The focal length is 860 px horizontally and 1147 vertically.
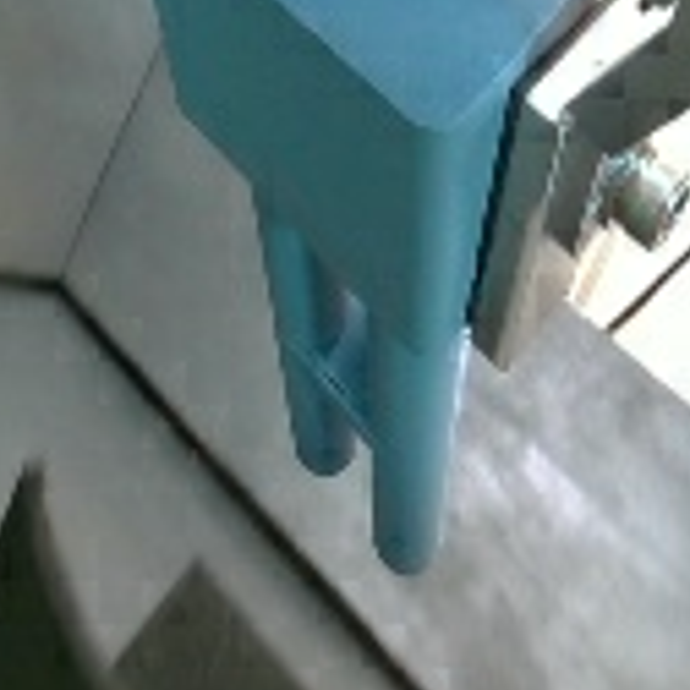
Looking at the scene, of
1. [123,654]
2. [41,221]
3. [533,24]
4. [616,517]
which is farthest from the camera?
[41,221]

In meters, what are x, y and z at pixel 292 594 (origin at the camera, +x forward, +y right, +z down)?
(0.408, -0.025, 0.088)

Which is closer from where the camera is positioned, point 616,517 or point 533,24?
point 533,24

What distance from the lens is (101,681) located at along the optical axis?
188mm

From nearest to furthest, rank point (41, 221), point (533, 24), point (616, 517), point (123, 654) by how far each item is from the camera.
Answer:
1. point (533, 24)
2. point (123, 654)
3. point (616, 517)
4. point (41, 221)

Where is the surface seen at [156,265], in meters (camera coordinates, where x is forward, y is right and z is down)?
(0.497, -0.111, -0.035)

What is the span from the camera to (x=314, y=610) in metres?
0.410

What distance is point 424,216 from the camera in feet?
0.398

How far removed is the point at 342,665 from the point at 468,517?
88mm

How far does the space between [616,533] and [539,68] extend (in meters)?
0.353

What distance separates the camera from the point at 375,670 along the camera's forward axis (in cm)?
40.0

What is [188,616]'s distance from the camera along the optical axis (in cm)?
28.8

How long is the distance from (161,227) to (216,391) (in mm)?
97

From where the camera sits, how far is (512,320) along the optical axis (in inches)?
5.27

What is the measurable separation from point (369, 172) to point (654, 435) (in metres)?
0.380

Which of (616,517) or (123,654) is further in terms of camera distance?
(616,517)

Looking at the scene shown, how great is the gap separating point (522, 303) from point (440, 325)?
0.045 ft

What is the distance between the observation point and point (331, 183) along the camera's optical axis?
0.133 metres

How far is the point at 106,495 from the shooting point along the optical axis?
370 millimetres

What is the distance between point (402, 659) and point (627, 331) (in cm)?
27.3

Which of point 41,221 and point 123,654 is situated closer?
point 123,654

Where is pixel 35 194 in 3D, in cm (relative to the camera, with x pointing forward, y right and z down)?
(47.6, -17.5, -6.4)

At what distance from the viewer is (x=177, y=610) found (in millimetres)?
289
